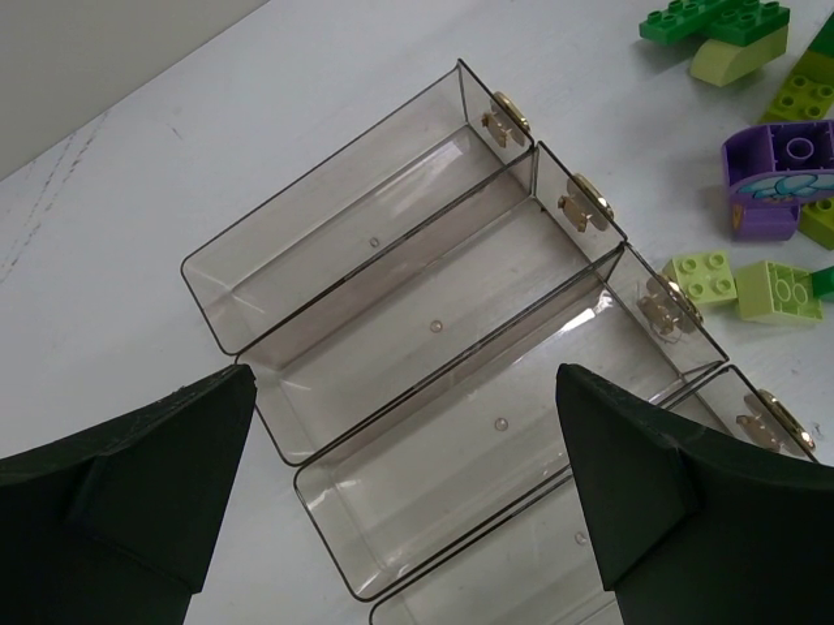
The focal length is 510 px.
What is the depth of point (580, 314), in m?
0.33
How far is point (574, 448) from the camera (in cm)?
13.4
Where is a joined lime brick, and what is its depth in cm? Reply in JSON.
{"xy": [774, 292], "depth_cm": 28.8}
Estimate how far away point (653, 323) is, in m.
0.30
